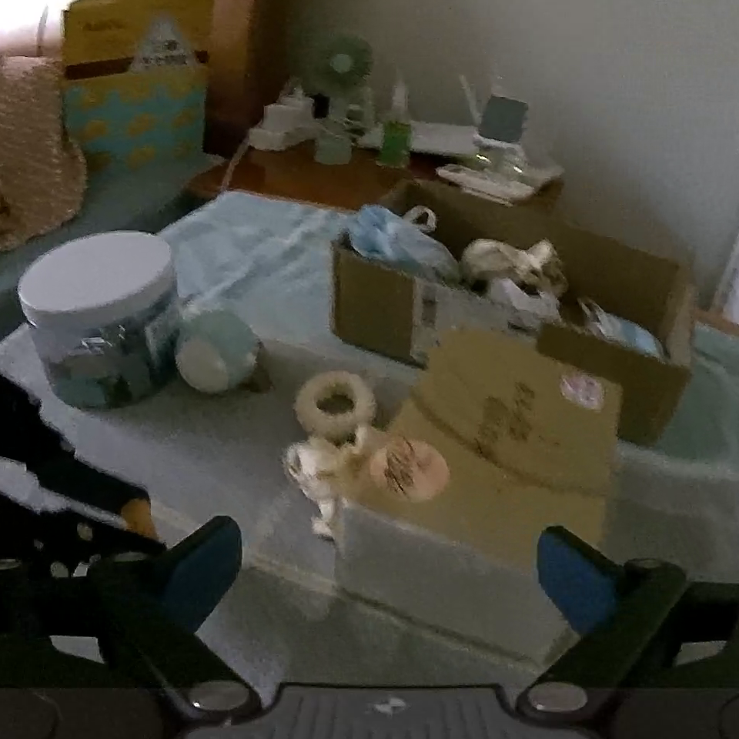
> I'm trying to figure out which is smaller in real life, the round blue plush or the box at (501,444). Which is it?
The round blue plush
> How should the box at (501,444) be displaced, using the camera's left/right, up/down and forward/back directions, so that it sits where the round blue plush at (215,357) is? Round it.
Left 14 cm; up 4 cm; forward 7 cm
